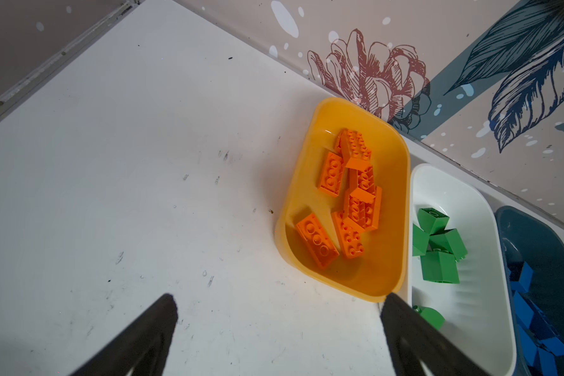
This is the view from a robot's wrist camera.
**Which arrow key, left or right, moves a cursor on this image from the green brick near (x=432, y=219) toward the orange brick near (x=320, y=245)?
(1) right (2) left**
(2) left

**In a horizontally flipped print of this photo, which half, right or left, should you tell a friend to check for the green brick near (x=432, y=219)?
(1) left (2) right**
(1) left

